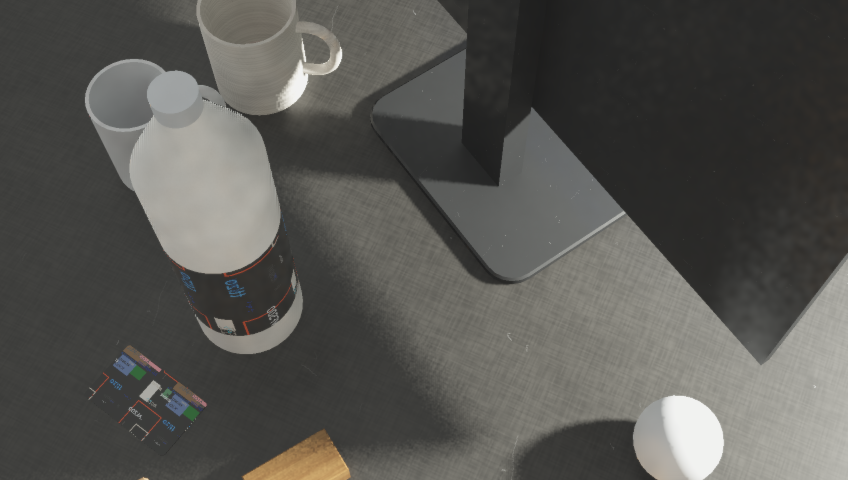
<question>Find which of the ball @ column 678, row 439 and the mug @ column 265, row 63 lies farther from the camera.</question>
<answer>The mug.</answer>
<question>What's the depth to the bottle @ column 217, row 216? No need to be exact. Don't use digits.</question>
<answer>Sixty-nine centimetres.</answer>
<question>distance from camera to the card @ column 146, row 400? No need to be exact. Don't use digits.</question>
<answer>Eighty-eight centimetres.</answer>
<question>So how far is the ball @ column 678, row 439 from the card @ column 146, row 400? No need to be exact. Don't use digits.</question>
<answer>Forty-one centimetres.</answer>
<question>Which is further off, point column 398, row 113 or point column 290, row 474?</question>
<answer>Point column 398, row 113.</answer>
<question>How far is point column 461, row 30 from me, looking through this camera? No need to be exact. Don't use digits.</question>
<answer>One hundred five centimetres.</answer>
<question>What depth does the camera see point column 106, row 26 at? No need to be exact. Don't use digits.</question>
<answer>One hundred five centimetres.</answer>
<question>Find the distance between point column 284, row 79 and the camera. No need to be exact. Don't use digits.</question>
<answer>Ninety-seven centimetres.</answer>
